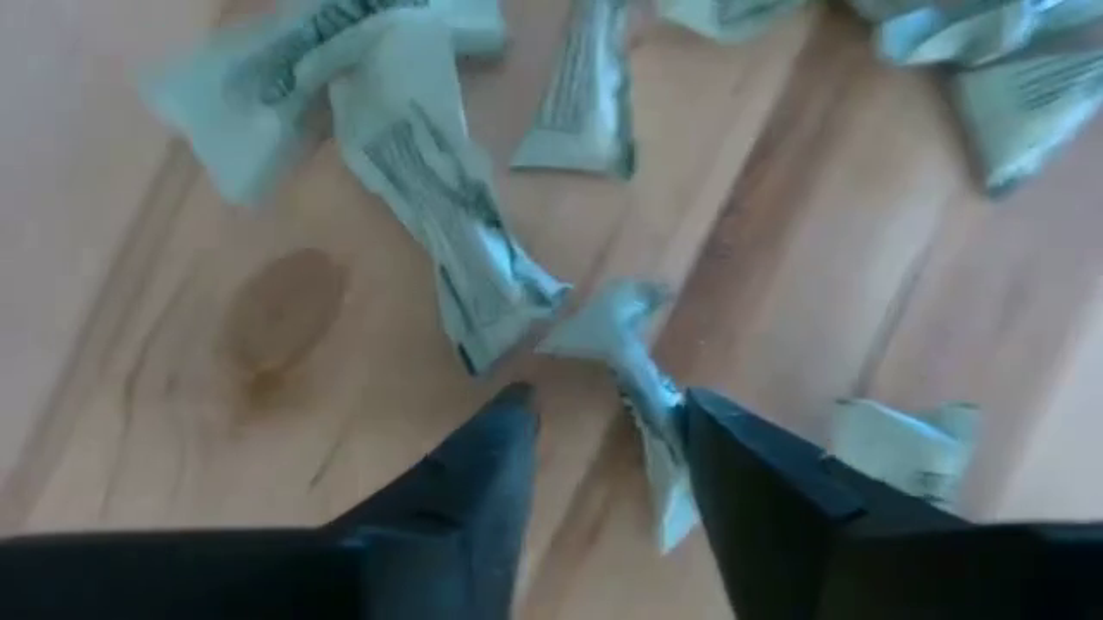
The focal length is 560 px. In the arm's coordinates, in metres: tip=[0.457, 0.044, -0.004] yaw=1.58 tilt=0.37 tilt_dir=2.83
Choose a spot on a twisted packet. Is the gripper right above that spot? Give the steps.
Twisted packet: at (664, 465)
Spot straight below the gripper: (615, 406)
Gap right in the image ≈ 0.009 m
Gap up in the image ≈ -0.011 m
Image right, in the arm's axes = (cos(yaw), sin(yaw)) = (cos(1.58), sin(1.58)) = (-0.009, 1.000)
Image up, in the arm's axes = (-sin(yaw), cos(yaw)) = (-1.000, -0.009)
Move = gap right × image right + gap up × image up = 0.009 × (-0.009, 1.000) + (-0.011) × (-1.000, -0.009) = (0.011, 0.009) m
New position = tip + move = (0.457, 0.044) + (0.011, 0.009) = (0.468, 0.053) m
Distance to move = √(0.011² + 0.009²) = 0.014 m
Lined up (within 0.02 m)? 0.014 < 0.02, so yes
